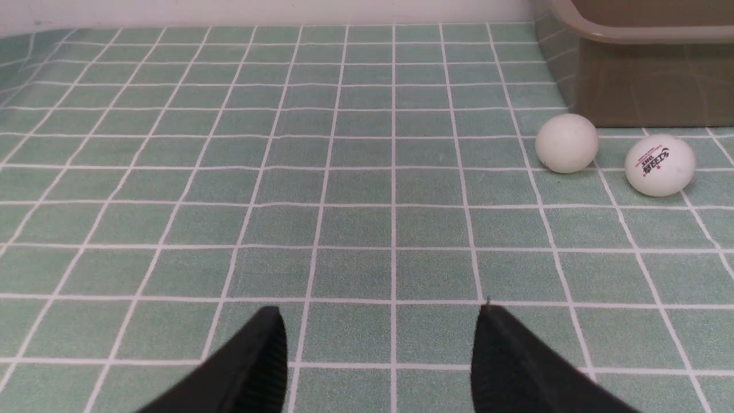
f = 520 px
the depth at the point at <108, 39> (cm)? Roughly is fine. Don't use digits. Fifty-three centimetres.
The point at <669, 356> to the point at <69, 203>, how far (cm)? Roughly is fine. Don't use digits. Thirty-eight centimetres.
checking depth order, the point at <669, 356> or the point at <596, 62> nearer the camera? The point at <669, 356>.
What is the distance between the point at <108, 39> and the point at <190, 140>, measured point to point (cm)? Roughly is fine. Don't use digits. Twenty-one centimetres.
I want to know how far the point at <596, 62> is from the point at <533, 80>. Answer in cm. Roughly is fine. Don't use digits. Eleven centimetres.
